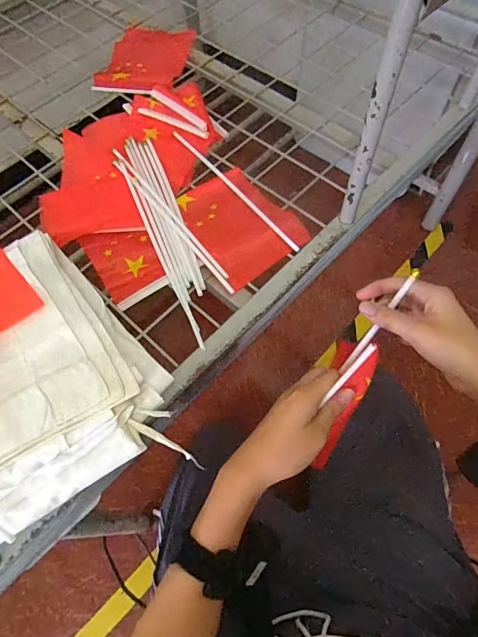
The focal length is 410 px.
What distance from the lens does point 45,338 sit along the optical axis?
0.41 meters

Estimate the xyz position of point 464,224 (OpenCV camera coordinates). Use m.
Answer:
(0.560, -0.234, 1.008)

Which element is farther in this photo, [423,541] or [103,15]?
[103,15]

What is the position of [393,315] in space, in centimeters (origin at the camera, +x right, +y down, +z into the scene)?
(13.2, -0.3, 34.6)

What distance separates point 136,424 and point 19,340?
147 mm

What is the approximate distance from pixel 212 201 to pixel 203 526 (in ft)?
1.28

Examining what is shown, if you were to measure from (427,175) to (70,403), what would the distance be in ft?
3.31

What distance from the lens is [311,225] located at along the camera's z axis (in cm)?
52.4

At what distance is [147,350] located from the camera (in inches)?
17.98

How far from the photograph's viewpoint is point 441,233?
3.409 feet

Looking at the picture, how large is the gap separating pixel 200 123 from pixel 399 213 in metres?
0.69

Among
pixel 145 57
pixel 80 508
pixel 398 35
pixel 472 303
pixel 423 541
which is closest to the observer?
pixel 398 35

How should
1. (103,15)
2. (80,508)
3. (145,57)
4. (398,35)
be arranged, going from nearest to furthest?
1. (398,35)
2. (80,508)
3. (145,57)
4. (103,15)

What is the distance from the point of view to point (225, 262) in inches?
19.37

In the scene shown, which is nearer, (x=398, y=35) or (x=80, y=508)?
(x=398, y=35)

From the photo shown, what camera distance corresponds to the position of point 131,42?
73.7 cm

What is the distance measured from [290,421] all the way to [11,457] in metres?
0.23

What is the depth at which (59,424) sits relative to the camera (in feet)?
1.15

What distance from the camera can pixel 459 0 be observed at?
2.473 feet

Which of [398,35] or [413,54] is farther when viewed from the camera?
[413,54]

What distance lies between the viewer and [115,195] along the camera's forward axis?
554 millimetres

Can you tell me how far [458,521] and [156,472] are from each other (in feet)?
1.86

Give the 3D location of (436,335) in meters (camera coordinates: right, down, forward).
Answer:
(0.160, 0.014, 0.329)
